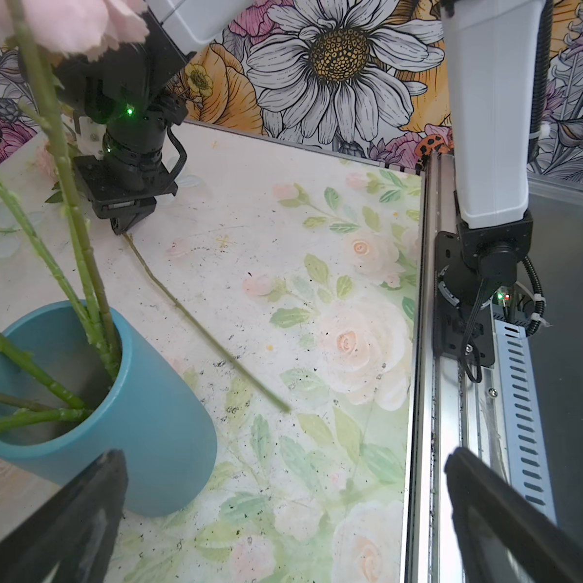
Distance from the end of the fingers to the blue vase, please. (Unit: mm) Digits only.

114

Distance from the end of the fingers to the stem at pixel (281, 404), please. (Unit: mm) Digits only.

276

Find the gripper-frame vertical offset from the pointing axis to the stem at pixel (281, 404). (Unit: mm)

down 185

